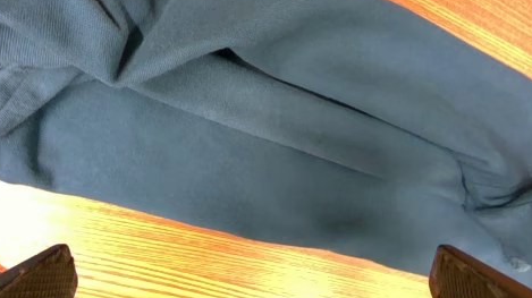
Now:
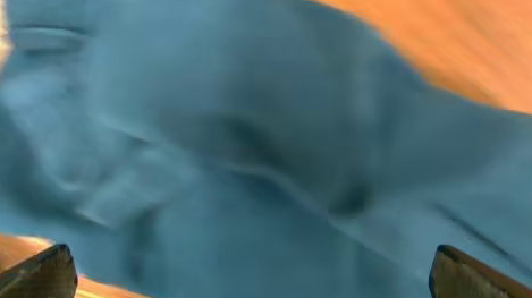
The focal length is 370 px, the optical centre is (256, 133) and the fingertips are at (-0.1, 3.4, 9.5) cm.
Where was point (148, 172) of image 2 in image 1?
[7, 90]
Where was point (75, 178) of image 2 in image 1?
out of view
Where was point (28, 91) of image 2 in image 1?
out of view
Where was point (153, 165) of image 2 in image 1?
[8, 84]
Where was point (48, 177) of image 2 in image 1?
out of view
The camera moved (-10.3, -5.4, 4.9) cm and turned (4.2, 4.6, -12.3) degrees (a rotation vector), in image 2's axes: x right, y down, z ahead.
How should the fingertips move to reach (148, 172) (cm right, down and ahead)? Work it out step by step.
Match in image 1: (7, 90)
Lens distortion: small
Corrected for the turn = (7, 90) rotated by (-4.2, -4.6, 12.3) degrees = (-22, 58)
Parallax in x = -22 - 148 = -170 px
Pixels from centre = -22 - 256 = -278 px
Depth = (focal length × move right - pixels from centre × move ahead) / parallax = (370 × (-10.3) - (-278) × 4.9) / (-170) = (-3811 - (-1362.2)) / (-170) = -2448.8 / (-170) = 14.4 cm
Right of the camera = (x - centre x) × depth / focal length = (148 - 256) × 14.4 / 370 = -4.2 cm
Down from the camera = (y - centre y) × depth / focal length = (172 - 133) × 14.4 / 370 = 1.5 cm
Offset = (right, down, depth) - fingertips = (-4.2, 1.5, 14.4) - (-0.1, 3.4, 9.5) = (-4.1, -1.9, 4.9) cm
Between the fingers? no
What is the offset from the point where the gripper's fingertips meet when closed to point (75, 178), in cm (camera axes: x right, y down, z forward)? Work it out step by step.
Match in image 1: out of view, so can't triangulate
Estimated depth ≈ 14.6 cm
Right of the camera = (x - centre x) × depth / focal length = (75 - 256) × 14.6 / 370 = -7.1 cm
Down from the camera = (y - centre y) × depth / focal length = (178 - 133) × 14.6 / 370 = 1.8 cm
Offset = (right, down, depth) - fingertips = (-7.1, 1.8, 14.6) - (-0.1, 3.4, 9.5) = (-7.0, -1.6, 5.1) cm
Between the fingers? no
